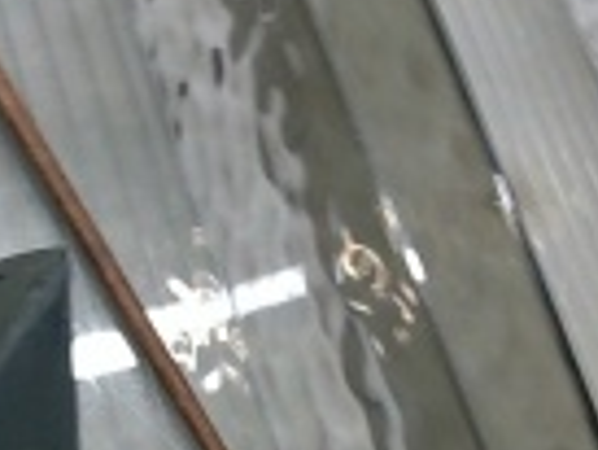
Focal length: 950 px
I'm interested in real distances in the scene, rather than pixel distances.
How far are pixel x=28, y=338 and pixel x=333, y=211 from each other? 0.128m
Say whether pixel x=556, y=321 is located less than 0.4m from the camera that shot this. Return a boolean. true
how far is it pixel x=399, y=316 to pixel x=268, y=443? 0.065m
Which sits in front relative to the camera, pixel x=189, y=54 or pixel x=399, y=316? pixel x=399, y=316
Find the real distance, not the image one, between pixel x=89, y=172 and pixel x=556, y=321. 0.123m
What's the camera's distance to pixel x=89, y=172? 0.246m
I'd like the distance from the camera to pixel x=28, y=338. 0.082m
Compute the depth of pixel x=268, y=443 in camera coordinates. 0.238m
